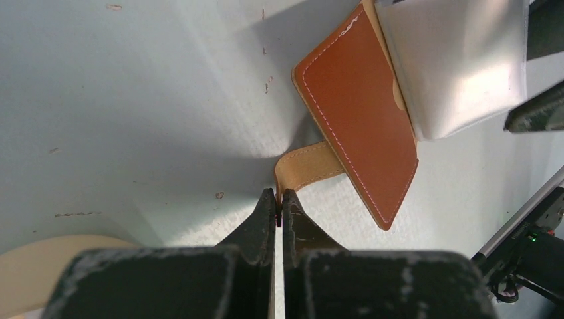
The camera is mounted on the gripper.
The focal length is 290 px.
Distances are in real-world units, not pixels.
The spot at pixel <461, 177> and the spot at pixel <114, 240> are 264 mm apart.
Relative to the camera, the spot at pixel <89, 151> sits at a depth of 107 mm.
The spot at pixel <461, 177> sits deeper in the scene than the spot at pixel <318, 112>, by 127 mm.
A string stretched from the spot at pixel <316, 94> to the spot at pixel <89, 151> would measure 92 mm.
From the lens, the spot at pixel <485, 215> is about 301 mm away.
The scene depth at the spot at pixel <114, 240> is 111 mm.
